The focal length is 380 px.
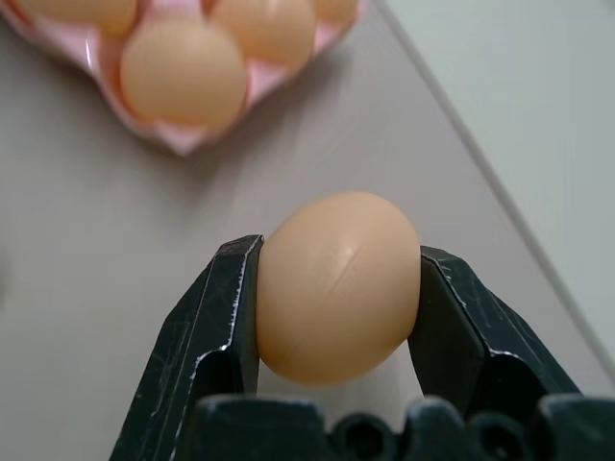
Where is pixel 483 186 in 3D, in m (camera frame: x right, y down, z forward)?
(0.097, -0.023, 0.204)

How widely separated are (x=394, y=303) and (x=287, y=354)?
2.4 cm

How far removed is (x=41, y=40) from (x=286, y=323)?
4.99 inches

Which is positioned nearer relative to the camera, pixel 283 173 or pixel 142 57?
pixel 142 57

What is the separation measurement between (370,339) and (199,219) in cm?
8.4

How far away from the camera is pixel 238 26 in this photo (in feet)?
0.474

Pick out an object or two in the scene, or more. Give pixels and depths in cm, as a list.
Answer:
- loose egg (338, 285): 7.6 cm

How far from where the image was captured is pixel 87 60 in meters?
0.121

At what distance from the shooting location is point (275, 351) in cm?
7.8

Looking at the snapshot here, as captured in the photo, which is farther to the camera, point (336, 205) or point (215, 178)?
point (215, 178)

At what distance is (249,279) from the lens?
78 millimetres

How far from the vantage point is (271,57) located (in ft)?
0.482

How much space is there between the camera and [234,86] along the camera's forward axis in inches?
4.99

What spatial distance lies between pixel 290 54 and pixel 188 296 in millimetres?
115

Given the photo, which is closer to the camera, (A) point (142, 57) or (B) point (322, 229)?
(B) point (322, 229)

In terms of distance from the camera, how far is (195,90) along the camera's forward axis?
0.395ft

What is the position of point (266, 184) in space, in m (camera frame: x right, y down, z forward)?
(-0.015, -0.018, 0.155)

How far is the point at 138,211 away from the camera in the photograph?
0.132 meters
